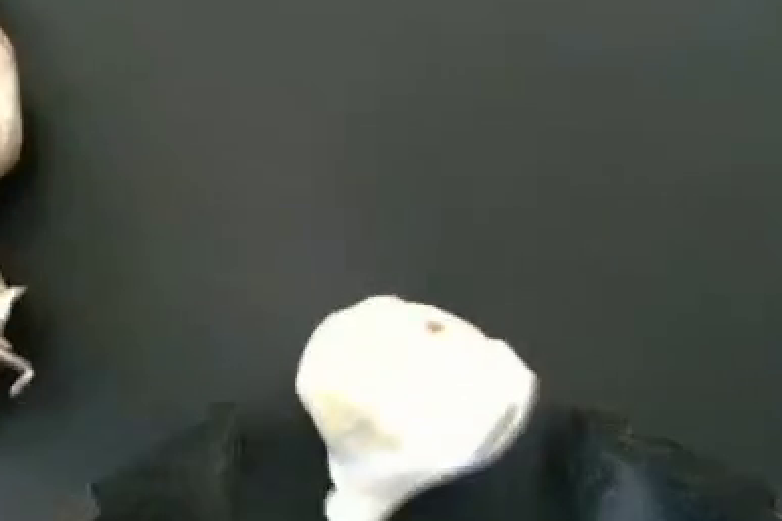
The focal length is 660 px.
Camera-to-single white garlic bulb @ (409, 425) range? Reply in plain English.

It's 3.6 inches away.

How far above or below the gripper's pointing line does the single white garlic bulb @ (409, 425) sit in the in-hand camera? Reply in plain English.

Shift 0.4 inches up to line up.

